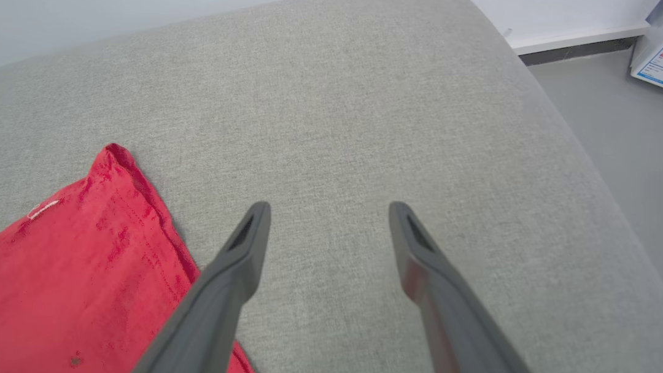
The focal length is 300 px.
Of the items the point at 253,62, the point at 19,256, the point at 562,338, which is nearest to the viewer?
the point at 562,338

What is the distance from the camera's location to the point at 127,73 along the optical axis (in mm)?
317

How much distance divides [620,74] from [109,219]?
105.3cm

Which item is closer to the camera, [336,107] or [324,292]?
[324,292]

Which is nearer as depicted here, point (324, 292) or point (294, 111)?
point (324, 292)

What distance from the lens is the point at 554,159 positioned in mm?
234

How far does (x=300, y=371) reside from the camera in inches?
7.03

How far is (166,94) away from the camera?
290mm

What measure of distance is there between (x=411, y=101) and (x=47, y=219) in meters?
0.32

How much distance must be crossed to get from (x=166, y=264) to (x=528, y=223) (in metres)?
0.25

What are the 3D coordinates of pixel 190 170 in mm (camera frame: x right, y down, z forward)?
(-114, -13, 241)

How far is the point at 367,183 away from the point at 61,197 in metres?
0.25

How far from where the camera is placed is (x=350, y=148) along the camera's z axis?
0.799 feet

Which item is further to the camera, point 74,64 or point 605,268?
point 74,64

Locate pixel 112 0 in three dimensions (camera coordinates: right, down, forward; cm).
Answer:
(-35.8, -30.4, 47.4)

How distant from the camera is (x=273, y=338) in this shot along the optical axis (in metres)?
0.19

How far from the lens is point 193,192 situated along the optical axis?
0.23 metres

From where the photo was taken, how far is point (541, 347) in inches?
6.87

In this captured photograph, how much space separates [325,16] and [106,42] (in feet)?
0.91

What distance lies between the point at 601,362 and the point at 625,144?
2.270 ft

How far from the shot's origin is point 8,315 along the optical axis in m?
0.19

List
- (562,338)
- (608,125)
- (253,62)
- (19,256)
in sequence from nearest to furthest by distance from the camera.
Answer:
(562,338), (19,256), (253,62), (608,125)

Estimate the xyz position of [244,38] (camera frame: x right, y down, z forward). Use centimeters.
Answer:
(-9.6, -16.3, 33.1)
